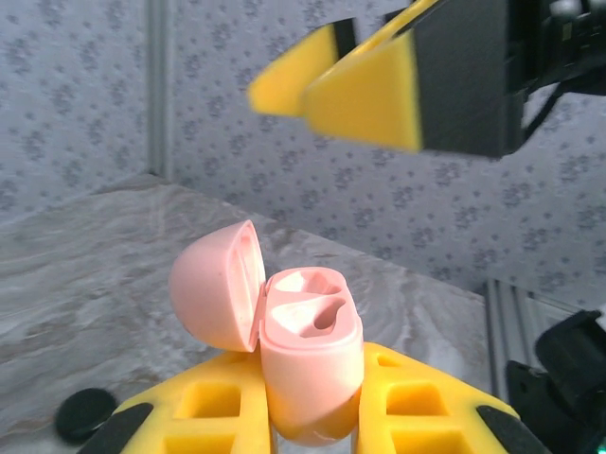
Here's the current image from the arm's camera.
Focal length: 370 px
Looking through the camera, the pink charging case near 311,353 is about sixty-three millimetres away.
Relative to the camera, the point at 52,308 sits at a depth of four hundred thirty-one millimetres.
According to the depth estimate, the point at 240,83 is seven hundred eight millimetres from the camera.
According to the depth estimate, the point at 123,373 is three hundred seventy-eight millimetres from the camera.
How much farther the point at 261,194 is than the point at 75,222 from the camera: two hundred two millimetres.
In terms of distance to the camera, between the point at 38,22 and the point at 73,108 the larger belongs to the point at 73,108.
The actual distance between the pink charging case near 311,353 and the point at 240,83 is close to seven hundred twenty-two millimetres.
